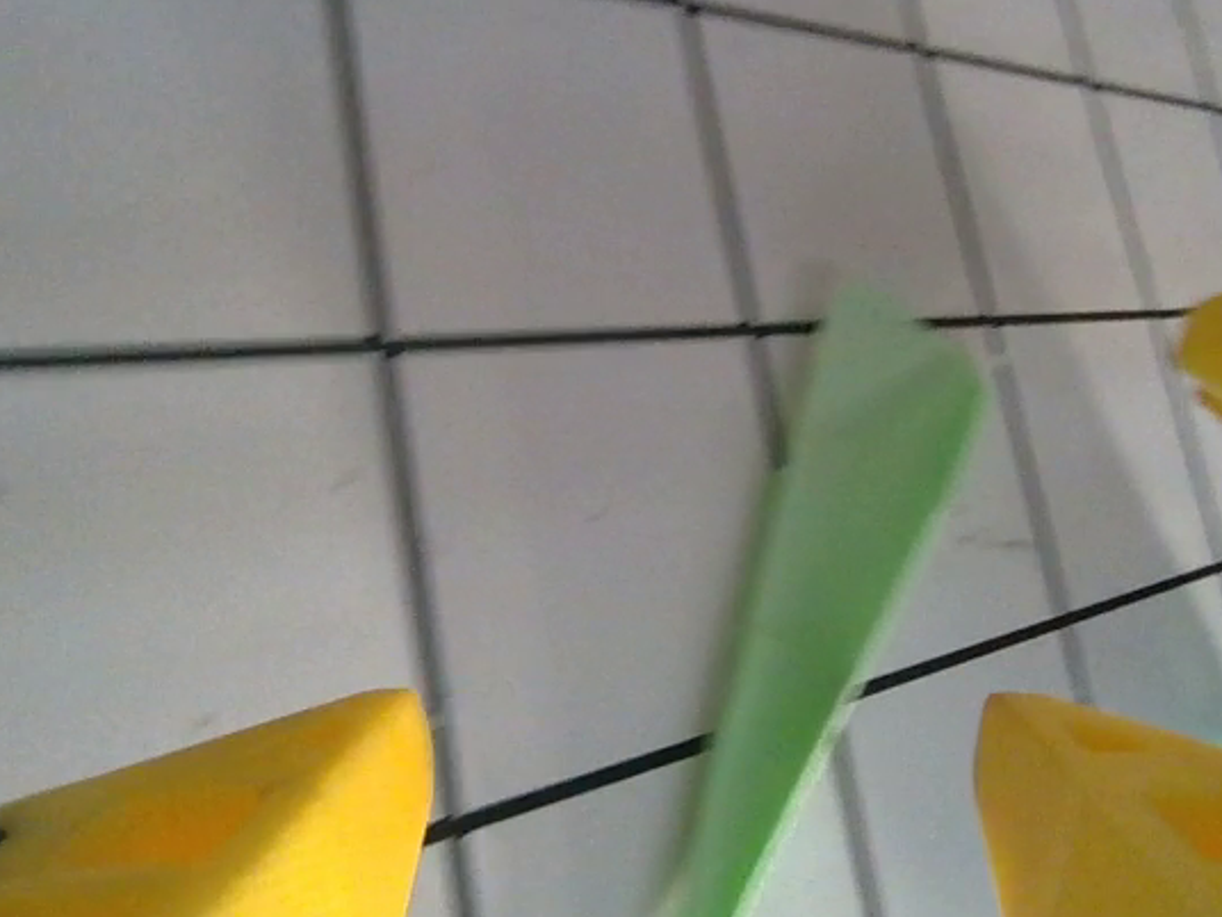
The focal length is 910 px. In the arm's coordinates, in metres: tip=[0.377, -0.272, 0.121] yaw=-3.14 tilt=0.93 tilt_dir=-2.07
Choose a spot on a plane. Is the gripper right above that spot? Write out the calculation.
Plane: at (849, 564)
Where the gripper would land: (406, 717)
Error right in the image ≈ 0.116 m
Error up in the image ≈ 0.039 m
Image right, in the arm's axes = (cos(yaw), sin(yaw)) = (cos(-3.14), sin(-3.14)) = (-1.000, -0.002)
Image up, in the arm's axes = (-sin(yaw), cos(yaw)) = (0.002, -1.000)
Move = error right × image right + error up × image up = 0.116 × (-1.000, -0.002) + 0.039 × (0.002, -1.000) = (-0.116, -0.039) m
Goal = tip + move = (0.377, -0.272) + (-0.116, -0.039) = (0.261, -0.311) m
Length of the move = √((-0.116)² + (-0.039)²) = 0.122 m
Lined up (within 0.02 m)? 0.122 ≥ 0.02, so no
